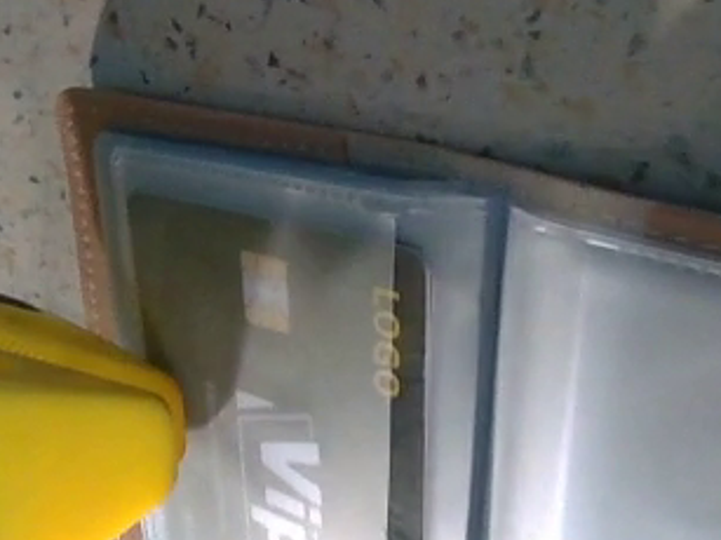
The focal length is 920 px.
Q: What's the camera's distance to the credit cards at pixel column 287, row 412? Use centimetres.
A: 13.2
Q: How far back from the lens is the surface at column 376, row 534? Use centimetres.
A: 12.8
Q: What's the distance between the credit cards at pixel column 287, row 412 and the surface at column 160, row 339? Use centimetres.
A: 2.6
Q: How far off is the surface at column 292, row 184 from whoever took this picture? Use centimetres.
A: 12.0
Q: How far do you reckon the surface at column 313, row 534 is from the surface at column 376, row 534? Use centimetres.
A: 1.3
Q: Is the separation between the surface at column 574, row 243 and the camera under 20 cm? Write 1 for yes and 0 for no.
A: 1
